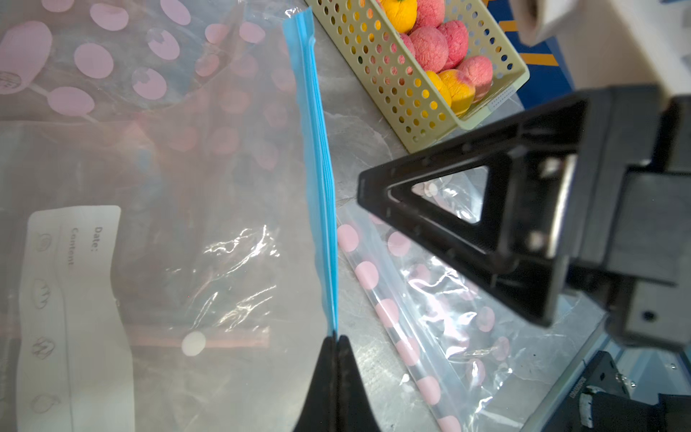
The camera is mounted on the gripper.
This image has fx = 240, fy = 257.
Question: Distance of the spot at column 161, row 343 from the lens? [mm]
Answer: 181 millimeters

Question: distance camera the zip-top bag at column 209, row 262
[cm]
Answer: 20.6 centimeters

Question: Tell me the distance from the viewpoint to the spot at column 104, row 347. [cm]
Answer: 16.8 centimeters

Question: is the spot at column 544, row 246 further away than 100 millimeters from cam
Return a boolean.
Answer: false

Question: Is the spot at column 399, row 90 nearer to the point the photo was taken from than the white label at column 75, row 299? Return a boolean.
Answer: false

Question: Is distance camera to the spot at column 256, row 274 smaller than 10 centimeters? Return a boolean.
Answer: false

